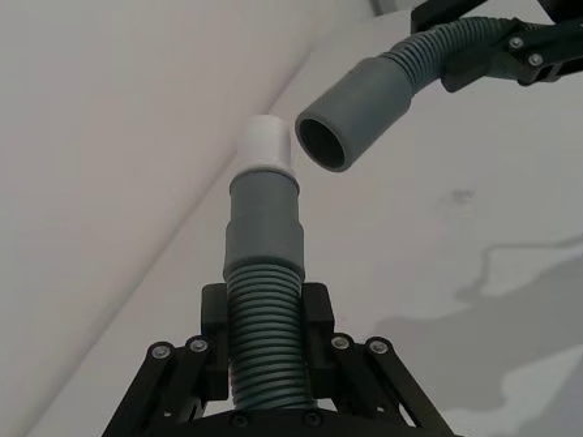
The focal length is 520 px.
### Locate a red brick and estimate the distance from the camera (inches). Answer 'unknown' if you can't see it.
unknown

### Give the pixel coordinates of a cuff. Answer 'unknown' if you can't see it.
[352, 116]

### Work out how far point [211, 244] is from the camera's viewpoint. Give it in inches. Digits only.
18.3

